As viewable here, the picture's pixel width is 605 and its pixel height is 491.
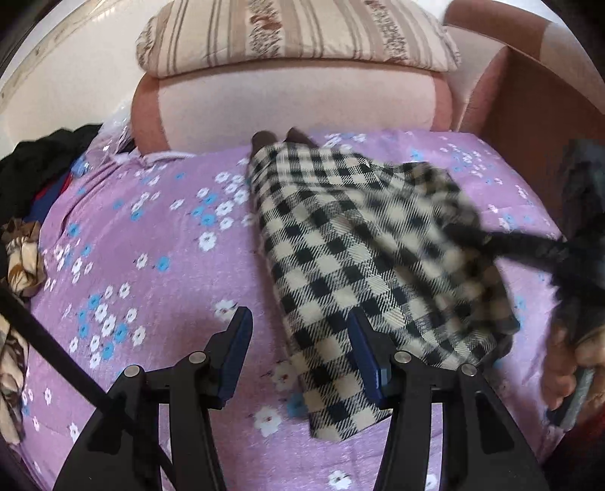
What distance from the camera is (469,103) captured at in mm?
430

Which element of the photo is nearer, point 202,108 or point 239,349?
point 239,349

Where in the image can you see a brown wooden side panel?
(545, 105)

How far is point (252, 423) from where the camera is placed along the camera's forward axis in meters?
0.161

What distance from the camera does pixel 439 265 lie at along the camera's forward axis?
0.590 feet

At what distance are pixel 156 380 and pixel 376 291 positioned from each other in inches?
6.02

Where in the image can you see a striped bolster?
(295, 34)

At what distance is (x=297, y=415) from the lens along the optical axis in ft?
0.547

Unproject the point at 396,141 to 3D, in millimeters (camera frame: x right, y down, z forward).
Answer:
(194, -227, 406)

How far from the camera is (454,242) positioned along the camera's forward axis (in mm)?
183

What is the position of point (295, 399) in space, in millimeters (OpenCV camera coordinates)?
(-5, 128, 176)

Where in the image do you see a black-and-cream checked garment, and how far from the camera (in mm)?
(340, 241), 194 mm

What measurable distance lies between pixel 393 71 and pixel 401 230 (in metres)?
0.439

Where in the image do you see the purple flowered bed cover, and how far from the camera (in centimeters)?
(151, 234), 28.2 centimeters

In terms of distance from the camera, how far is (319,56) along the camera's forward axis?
13.03 inches

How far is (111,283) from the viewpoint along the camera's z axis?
0.235 meters

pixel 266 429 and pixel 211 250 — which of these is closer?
pixel 266 429

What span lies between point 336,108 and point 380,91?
114 mm

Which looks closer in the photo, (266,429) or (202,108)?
(266,429)

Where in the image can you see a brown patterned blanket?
(20, 257)

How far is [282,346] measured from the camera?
20.5cm

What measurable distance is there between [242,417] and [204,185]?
327mm

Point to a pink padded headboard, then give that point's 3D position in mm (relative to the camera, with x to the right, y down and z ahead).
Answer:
(295, 101), at (-10, -301, 395)
